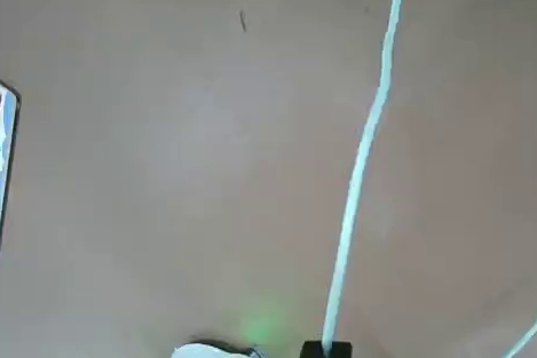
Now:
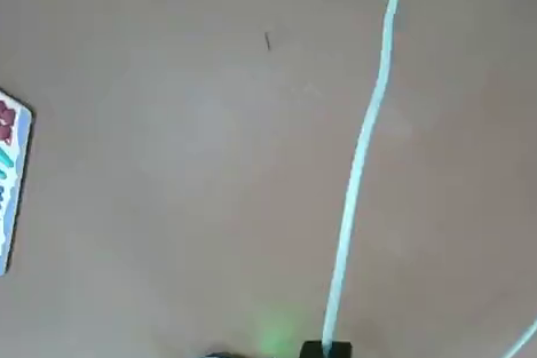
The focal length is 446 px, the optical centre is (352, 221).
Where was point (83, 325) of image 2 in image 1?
[70, 313]
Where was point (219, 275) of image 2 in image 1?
[202, 260]
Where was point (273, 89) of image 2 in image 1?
[251, 68]
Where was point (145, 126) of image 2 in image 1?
[128, 108]
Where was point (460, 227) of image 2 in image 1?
[442, 207]
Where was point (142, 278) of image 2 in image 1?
[127, 264]
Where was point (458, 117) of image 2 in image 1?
[436, 93]
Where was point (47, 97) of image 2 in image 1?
[32, 81]
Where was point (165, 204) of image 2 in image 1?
[148, 187]
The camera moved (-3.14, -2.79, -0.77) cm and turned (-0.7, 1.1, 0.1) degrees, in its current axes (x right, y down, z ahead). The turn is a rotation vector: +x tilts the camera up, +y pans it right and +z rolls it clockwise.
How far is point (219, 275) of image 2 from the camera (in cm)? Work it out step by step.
Match in image 1: (202, 260)
Lens distortion: small
With the camera's turn undone = (202, 260) rotated by (0.7, -1.1, -0.1) degrees = (193, 255)
Disparity in x = 193 - 219 = -26 px
Pixels from centre = 193 - 352 = -159 px
Depth = (focal length * move right - pixels from centre * move ahead) / disparity = (446 * (-3.14) - (-159) * (-0.77)) / (-26) = (-1400.44 - 122.43) / (-26) = -1522.87 / (-26) = 58.6 cm
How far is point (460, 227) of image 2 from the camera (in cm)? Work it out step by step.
Match in image 1: (442, 207)
Lens distortion: small
With the camera's turn undone = (442, 207) rotated by (0.7, -1.1, -0.1) degrees = (433, 201)
Disparity in x = 433 - 460 = -27 px
Pixels from centre = 433 - 352 = 81 px
Depth = (focal length * move right - pixels from centre * move ahead) / disparity = (446 * (-3.14) - 81 * (-0.77)) / (-27) = (-1400.44 - (-62.37)) / (-27) = -1338.07 / (-27) = 49.6 cm
